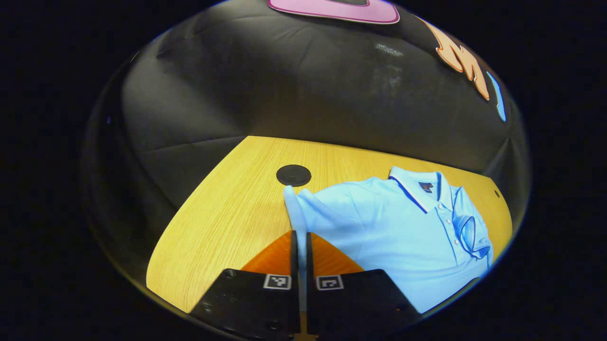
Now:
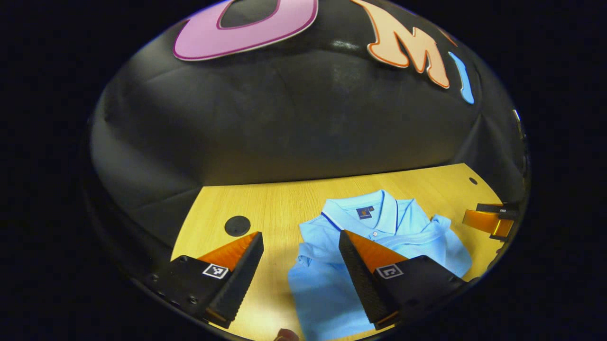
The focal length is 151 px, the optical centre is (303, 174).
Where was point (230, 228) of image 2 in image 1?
[284, 176]
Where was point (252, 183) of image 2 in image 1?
[312, 141]
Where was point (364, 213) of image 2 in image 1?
[425, 188]
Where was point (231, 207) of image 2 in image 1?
[285, 156]
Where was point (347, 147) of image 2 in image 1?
[412, 123]
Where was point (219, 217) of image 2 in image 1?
[269, 164]
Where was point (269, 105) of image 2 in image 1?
[358, 65]
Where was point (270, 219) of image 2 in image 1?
[334, 173]
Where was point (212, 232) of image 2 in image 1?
[257, 179]
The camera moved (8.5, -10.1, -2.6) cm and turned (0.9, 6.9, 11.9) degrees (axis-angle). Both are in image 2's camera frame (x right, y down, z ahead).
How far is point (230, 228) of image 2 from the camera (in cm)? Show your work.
Same point in image 1: (284, 176)
Lens distortion: too large to triangulate
Estimated depth ≈ 25.0 cm
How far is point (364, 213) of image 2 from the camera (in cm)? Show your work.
Same point in image 1: (425, 188)
Lens distortion: too large to triangulate
Estimated depth ≈ 28.6 cm
